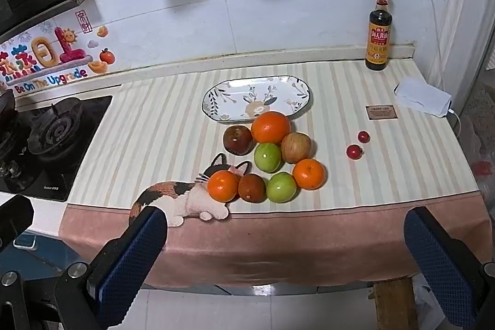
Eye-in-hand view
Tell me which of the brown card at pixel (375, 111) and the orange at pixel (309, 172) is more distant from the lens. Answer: the brown card
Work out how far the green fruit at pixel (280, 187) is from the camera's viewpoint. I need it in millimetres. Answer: approx. 520 millimetres
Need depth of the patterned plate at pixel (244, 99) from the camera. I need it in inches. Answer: approx. 29.2 inches
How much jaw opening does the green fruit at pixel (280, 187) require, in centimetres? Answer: approx. 5.9 centimetres
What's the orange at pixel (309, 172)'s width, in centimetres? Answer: approx. 5.8 centimetres
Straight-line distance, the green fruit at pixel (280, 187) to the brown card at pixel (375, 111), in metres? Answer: approx. 0.322 metres
